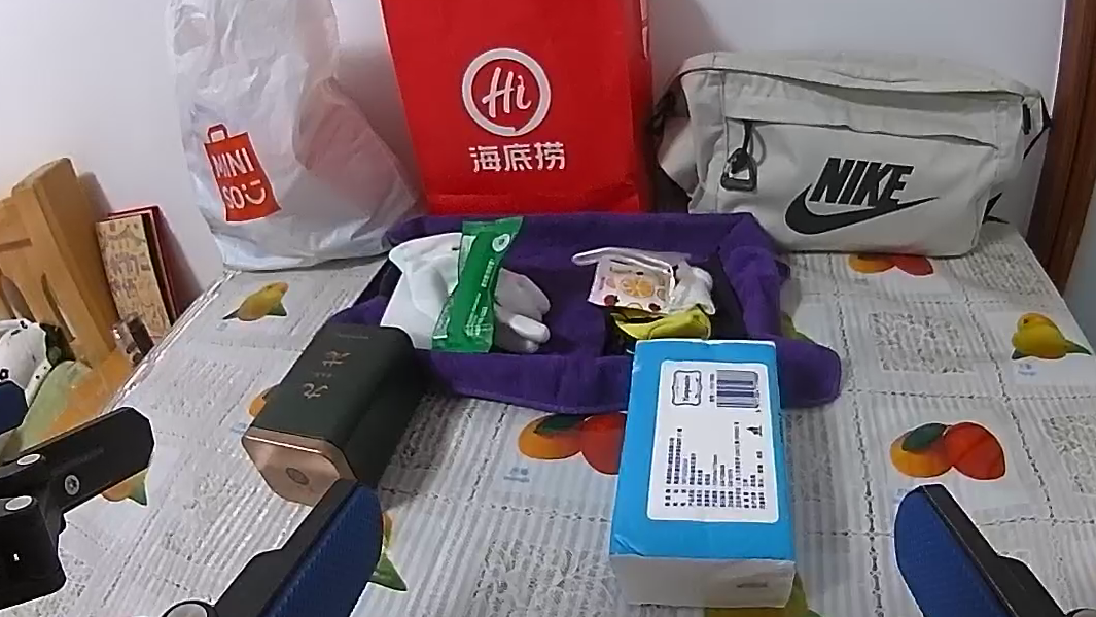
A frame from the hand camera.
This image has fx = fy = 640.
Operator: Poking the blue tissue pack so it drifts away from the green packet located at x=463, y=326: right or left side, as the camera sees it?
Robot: left
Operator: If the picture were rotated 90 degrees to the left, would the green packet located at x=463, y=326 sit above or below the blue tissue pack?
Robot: below
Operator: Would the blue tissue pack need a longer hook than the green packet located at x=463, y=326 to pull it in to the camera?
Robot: no
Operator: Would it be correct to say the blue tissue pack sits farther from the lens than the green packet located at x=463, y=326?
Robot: no
